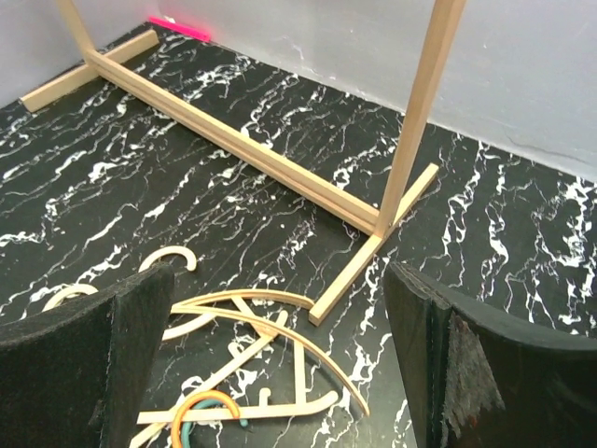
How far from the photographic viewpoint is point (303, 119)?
58.4cm

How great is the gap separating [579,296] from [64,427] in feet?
1.622

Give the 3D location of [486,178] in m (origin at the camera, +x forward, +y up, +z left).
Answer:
(0.509, 0.068, -0.261)

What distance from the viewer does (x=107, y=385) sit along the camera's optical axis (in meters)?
0.094

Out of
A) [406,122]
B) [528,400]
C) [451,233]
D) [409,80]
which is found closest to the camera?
[528,400]

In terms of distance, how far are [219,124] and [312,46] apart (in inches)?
9.29

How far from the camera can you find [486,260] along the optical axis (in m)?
0.435

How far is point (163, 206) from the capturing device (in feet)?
1.603

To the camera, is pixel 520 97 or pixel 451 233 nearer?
pixel 451 233

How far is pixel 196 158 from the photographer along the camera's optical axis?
53.9 cm

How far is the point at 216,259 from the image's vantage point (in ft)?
1.449

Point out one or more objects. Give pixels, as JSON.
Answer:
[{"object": "tan hanger", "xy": [281, 319]}]

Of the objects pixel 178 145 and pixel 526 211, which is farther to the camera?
pixel 178 145

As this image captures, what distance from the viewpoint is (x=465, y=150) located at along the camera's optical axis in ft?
1.776

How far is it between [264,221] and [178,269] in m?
0.120

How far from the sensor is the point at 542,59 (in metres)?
0.449

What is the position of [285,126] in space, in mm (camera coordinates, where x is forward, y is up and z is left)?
(576, 158, 21)

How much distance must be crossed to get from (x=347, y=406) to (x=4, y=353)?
1.110 feet
